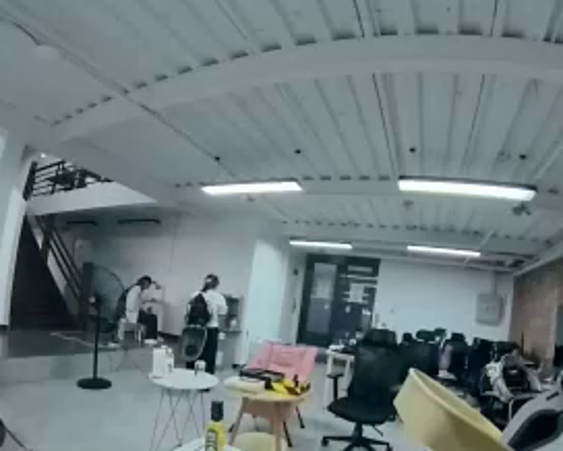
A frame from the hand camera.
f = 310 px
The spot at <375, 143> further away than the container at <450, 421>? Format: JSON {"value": true}
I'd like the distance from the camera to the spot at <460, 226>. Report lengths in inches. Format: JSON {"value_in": 179.9}
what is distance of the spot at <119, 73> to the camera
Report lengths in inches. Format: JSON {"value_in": 95.0}
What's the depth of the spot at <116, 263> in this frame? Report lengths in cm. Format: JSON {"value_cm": 587.8}
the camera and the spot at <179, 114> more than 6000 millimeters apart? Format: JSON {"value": false}
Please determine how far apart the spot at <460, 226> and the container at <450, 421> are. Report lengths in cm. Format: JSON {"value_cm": 509.4}
